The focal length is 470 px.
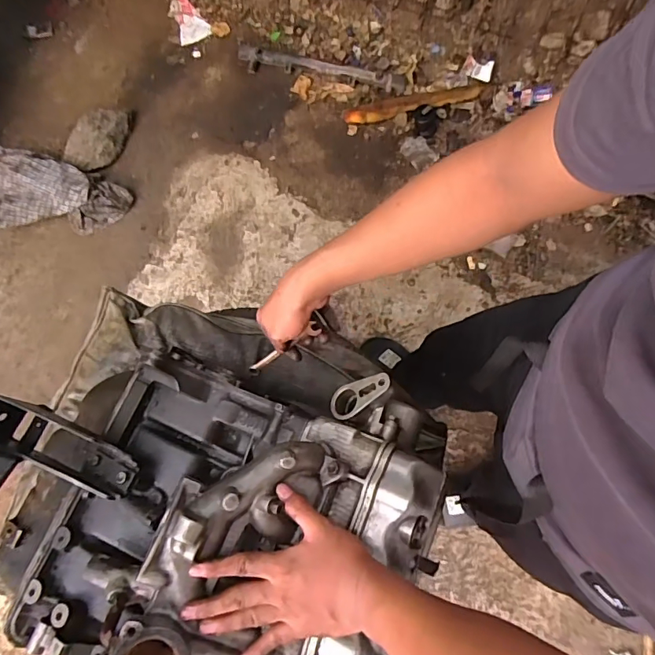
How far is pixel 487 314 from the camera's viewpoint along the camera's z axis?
74.0cm

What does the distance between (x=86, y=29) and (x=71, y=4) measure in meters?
0.109

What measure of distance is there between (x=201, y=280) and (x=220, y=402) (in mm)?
891

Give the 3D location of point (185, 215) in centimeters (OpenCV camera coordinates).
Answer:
(-43.1, -34.1, 144.1)

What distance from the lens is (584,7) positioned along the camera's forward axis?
134.6cm

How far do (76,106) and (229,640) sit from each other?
5.472 ft

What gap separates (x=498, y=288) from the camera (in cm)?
133.5

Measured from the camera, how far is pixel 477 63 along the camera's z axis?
55.40 inches

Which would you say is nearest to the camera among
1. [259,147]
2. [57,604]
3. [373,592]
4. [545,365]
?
[373,592]

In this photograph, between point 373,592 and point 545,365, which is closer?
point 373,592

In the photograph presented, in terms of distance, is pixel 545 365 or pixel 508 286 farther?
pixel 508 286

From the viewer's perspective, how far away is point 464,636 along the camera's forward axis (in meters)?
0.308

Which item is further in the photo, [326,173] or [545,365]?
[326,173]

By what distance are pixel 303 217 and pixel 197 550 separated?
1.140m

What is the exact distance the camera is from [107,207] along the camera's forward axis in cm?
142.4

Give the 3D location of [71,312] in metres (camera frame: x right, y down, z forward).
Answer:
(-0.740, -0.044, 1.379)

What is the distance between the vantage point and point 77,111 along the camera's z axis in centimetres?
154.9

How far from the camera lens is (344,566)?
16.60 inches

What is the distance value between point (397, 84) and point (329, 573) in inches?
56.58

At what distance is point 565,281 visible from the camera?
1.309 meters

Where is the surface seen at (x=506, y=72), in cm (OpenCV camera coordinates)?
(54.0, -76.8, 140.8)

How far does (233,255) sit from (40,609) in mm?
1021

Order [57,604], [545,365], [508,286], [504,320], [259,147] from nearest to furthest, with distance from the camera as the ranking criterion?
[545,365] → [57,604] → [504,320] → [508,286] → [259,147]
